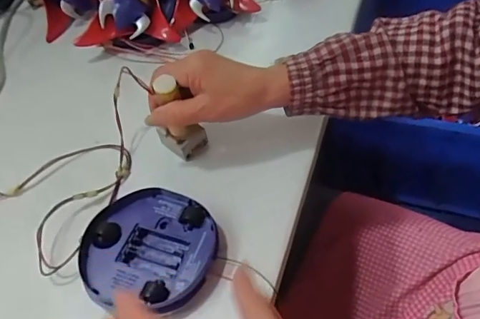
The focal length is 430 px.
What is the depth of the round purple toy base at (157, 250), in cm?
37.1
